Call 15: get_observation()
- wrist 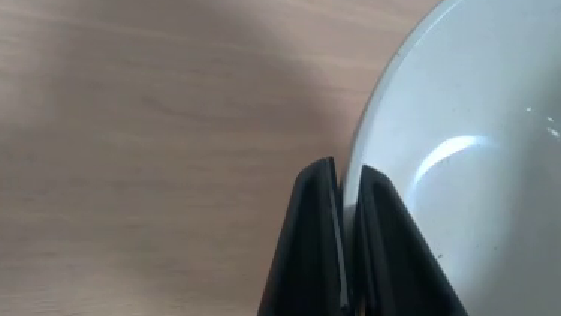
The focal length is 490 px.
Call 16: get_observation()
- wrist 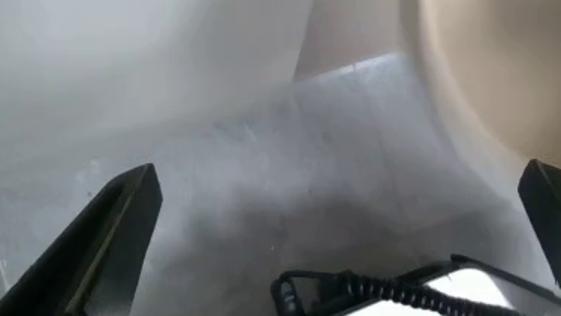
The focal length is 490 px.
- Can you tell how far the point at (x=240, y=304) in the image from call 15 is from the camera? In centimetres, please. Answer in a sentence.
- The estimated depth of the point at (x=240, y=304) in the image from call 15 from the camera is 17.5 cm.
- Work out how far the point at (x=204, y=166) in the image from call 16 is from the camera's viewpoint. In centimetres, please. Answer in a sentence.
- The camera is separated from the point at (x=204, y=166) in the image from call 16 by 68.3 cm.
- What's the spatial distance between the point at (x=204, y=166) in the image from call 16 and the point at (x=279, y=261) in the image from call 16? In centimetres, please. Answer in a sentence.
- The point at (x=204, y=166) in the image from call 16 and the point at (x=279, y=261) in the image from call 16 are 16.7 cm apart.
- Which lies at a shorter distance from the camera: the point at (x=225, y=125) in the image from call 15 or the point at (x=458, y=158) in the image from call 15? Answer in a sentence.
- Between the point at (x=225, y=125) in the image from call 15 and the point at (x=458, y=158) in the image from call 15, the one that comes first in depth is the point at (x=458, y=158) in the image from call 15.
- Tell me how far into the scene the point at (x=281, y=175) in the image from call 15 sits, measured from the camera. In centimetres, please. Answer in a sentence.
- The depth of the point at (x=281, y=175) in the image from call 15 is 21.0 cm.
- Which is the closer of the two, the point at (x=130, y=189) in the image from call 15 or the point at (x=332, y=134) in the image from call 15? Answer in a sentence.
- Comparing the point at (x=130, y=189) in the image from call 15 and the point at (x=332, y=134) in the image from call 15, the smaller distance from the camera belongs to the point at (x=130, y=189) in the image from call 15.
